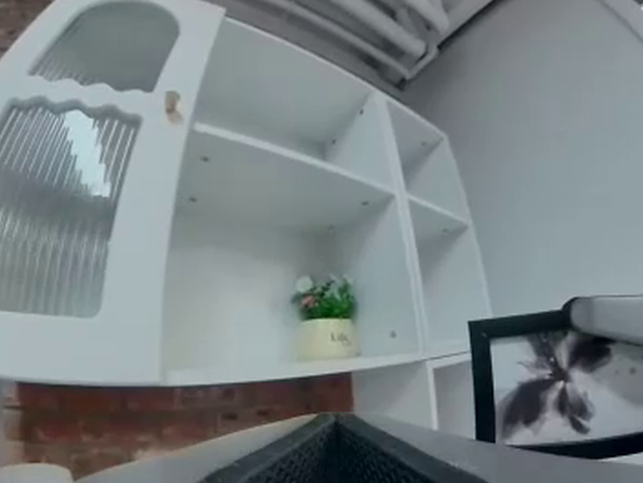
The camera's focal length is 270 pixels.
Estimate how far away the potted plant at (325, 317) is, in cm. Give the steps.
Real span: about 11.1 cm
Opposite edges: (302, 318), (355, 316)
Apparent span = sqrt((355 - 302)^2 + (318 - 316)^2) = 53 px
Distance from the camera = focal length * real span / apparent span = 270 * 11.1 / 53 = 56.5 cm
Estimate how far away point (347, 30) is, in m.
0.946
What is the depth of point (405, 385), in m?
0.491
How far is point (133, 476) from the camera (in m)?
0.059
